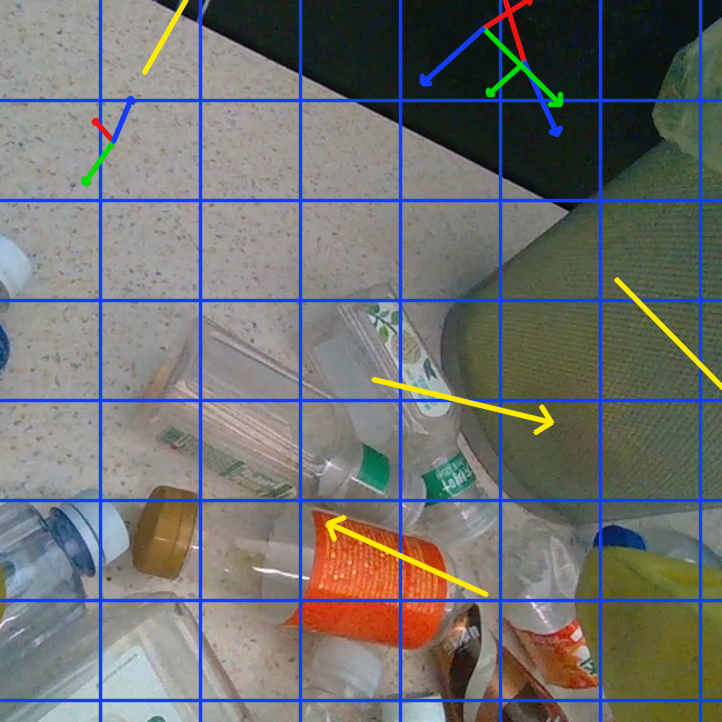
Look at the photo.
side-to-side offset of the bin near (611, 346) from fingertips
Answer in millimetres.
That's 184 mm to the right.
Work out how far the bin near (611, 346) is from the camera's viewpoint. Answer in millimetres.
That's 332 mm.
